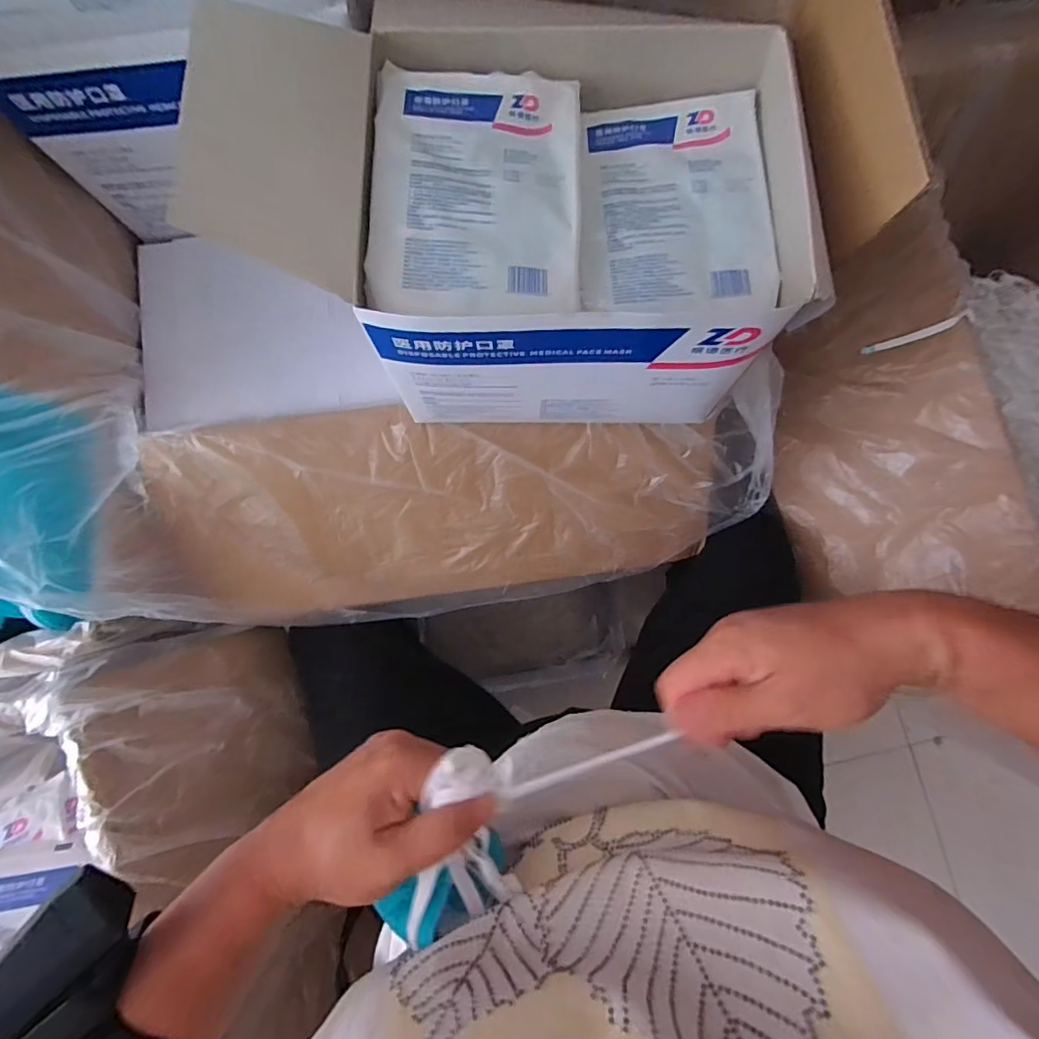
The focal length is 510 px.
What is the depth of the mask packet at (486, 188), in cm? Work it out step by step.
Opposite edges: (472, 73), (472, 316)
True size ≈ 15.4 cm
Apparent size = 316 − 73 = 243 px
Depth = focal length × true size ÷ apparent size = 510 × 15.4 ÷ 243 = 32.3 cm
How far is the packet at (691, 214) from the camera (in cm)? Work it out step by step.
Opposite edges: (680, 100), (679, 311)
True size ≈ 14.0 cm
Apparent size = √((680 − 679)² + (311 − 100)²) = 211 px
Depth = focal length × true size ÷ apparent size = 510 × 14.0 ÷ 211 = 33.8 cm
